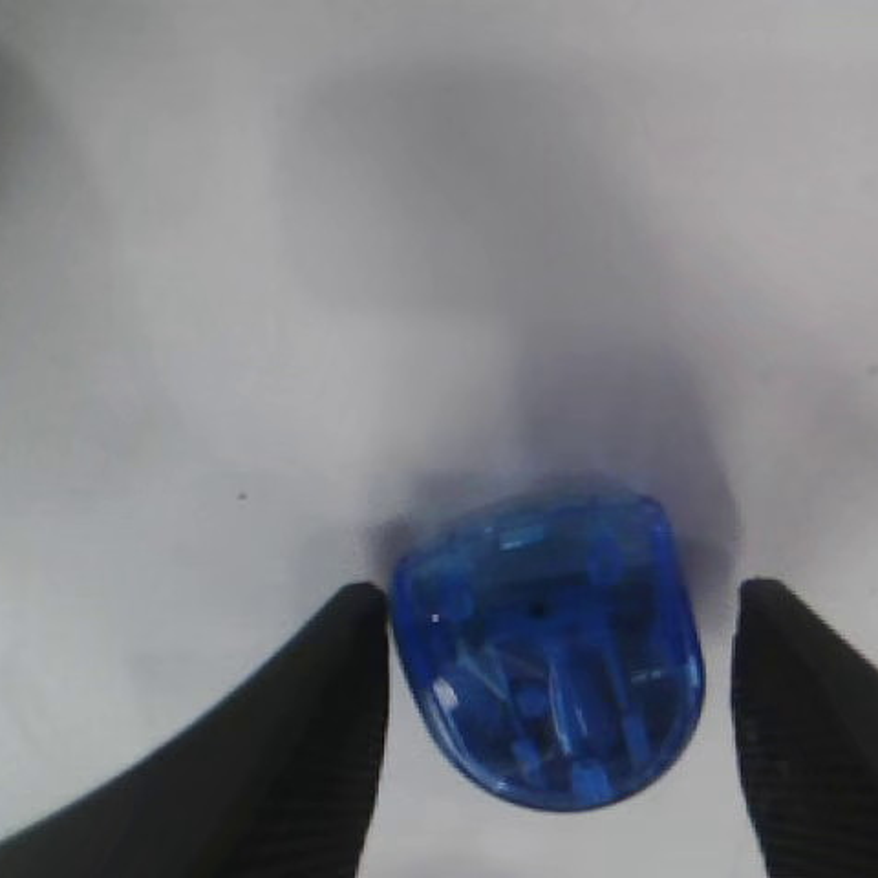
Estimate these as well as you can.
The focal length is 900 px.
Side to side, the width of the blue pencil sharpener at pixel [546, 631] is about 3.5 centimetres.
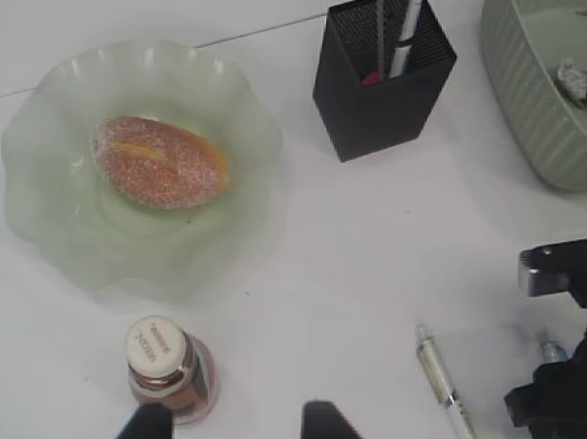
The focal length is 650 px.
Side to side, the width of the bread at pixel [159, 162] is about 6.5 centimetres.
